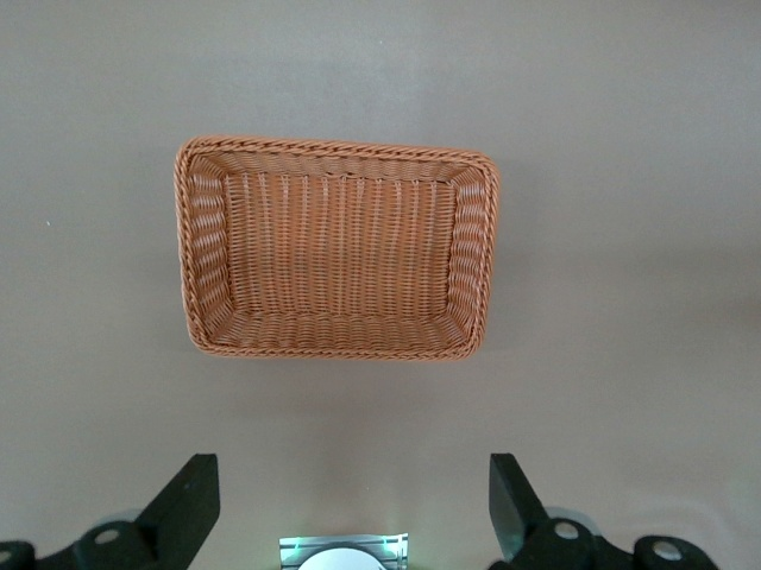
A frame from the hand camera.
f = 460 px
1. Is the gripper going to be short of the empty brown basket at pixel (190,261) even after moving 19 centimeters in the direction it points? True or false?
true
2. In the wrist cam, what up/down offset separates the end effector's pointing axis from the empty brown basket at pixel (190,261)?
up: 6.3 centimeters
3. gripper has to go left to reach the empty brown basket at pixel (190,261)? True or false?
true
